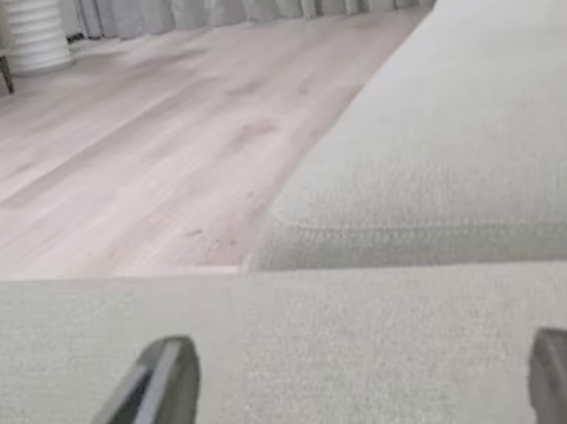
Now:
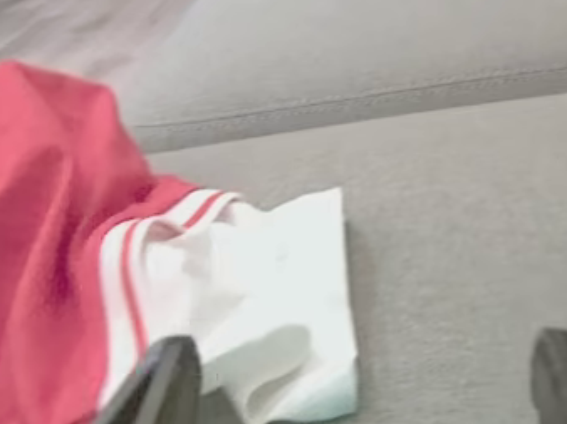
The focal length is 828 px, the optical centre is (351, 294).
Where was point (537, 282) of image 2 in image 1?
out of view
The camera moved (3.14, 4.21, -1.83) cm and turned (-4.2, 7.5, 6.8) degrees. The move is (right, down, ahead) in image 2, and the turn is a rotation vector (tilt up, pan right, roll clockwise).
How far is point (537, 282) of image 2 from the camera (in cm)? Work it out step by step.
Same point in image 1: out of view, so can't triangulate
Estimated depth ≈ 27.4 cm
